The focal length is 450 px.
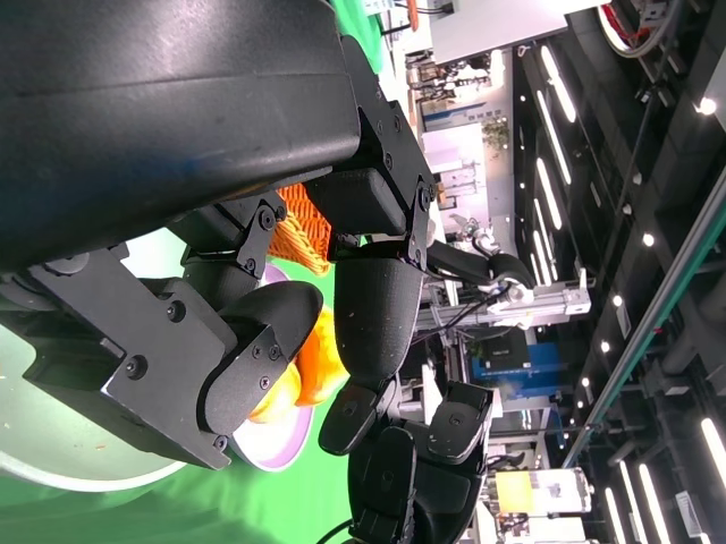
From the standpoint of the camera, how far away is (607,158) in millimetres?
5781

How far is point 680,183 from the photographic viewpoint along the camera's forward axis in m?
4.36

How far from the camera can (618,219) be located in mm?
5553

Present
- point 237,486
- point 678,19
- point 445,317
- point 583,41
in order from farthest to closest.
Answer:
point 583,41 → point 678,19 → point 445,317 → point 237,486

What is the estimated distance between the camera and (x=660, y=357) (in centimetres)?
553.7

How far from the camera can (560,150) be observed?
6064 millimetres

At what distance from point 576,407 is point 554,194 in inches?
124.06

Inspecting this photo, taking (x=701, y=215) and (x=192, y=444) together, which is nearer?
(x=192, y=444)

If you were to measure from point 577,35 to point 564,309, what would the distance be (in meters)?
4.29

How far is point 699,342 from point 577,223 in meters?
2.40

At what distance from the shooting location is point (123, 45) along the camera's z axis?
52 mm

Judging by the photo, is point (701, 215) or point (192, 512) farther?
point (701, 215)

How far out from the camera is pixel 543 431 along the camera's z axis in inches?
245.88

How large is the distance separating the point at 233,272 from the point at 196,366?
44 millimetres

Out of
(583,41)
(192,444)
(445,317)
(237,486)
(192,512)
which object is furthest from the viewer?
(583,41)

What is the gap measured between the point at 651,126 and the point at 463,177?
2312 mm

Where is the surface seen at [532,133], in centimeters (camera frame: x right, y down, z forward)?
(224.1, -194.4, 612.2)

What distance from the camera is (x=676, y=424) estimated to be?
5.41 metres

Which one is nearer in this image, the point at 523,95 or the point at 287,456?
the point at 287,456

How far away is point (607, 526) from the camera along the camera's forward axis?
20.123ft

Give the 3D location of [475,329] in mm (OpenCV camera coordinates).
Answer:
(720, 387, 3053)

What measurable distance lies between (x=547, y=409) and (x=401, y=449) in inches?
275.73

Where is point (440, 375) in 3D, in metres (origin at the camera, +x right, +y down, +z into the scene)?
(0.556, 0.823, 3.549)
